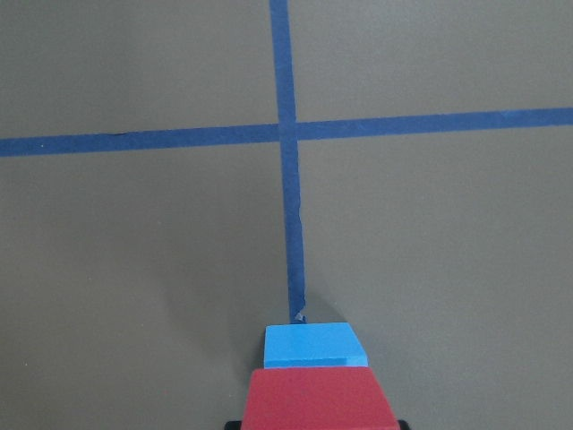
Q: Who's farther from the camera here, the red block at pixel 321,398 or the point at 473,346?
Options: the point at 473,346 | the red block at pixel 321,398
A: the point at 473,346
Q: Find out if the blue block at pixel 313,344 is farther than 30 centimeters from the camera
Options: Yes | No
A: No
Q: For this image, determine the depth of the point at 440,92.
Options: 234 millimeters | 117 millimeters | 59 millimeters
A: 234 millimeters
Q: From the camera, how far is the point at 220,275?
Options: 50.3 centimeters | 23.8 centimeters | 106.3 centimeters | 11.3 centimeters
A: 23.8 centimeters
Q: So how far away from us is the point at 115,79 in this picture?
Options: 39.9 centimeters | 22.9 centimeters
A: 22.9 centimeters
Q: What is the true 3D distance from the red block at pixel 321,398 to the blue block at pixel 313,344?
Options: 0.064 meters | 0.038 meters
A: 0.064 meters
